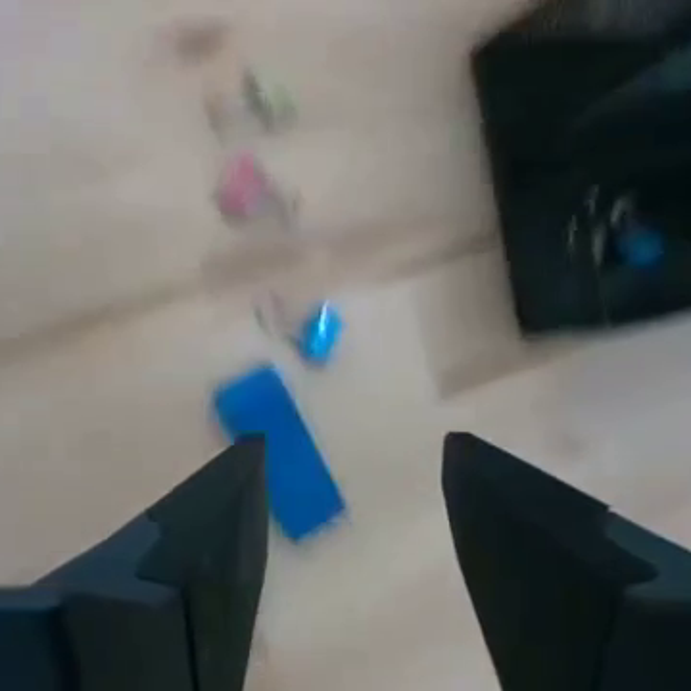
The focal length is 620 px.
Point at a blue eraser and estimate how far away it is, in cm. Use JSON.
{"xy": [254, 405], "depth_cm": 18.3}
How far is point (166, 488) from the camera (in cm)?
17.7
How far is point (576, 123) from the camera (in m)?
0.21
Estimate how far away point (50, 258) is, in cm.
16.9
